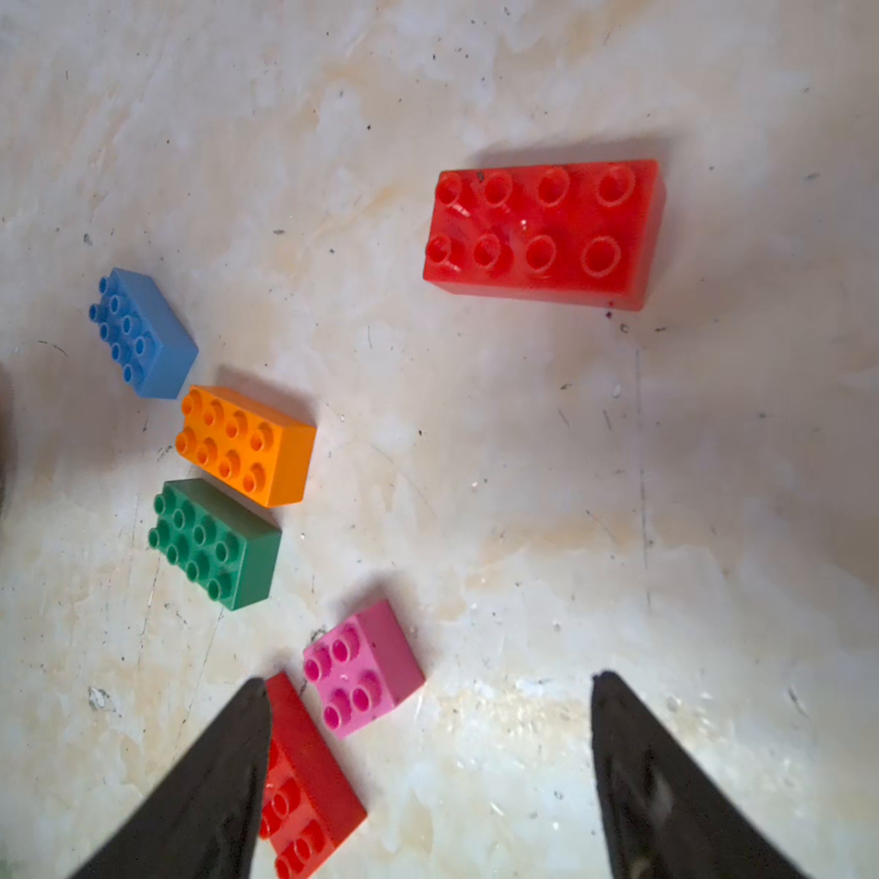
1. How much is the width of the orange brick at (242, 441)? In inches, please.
That'd be about 1.4 in.
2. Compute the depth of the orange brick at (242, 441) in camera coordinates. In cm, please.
Close to 20.7 cm.
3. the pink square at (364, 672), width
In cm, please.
Roughly 3.7 cm.
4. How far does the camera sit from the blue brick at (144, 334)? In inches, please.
Depth: 9.5 in.
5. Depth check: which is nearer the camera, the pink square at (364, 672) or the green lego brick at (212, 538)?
The pink square, it seems.
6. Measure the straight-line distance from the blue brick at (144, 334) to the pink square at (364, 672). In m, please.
They're about 0.184 m apart.
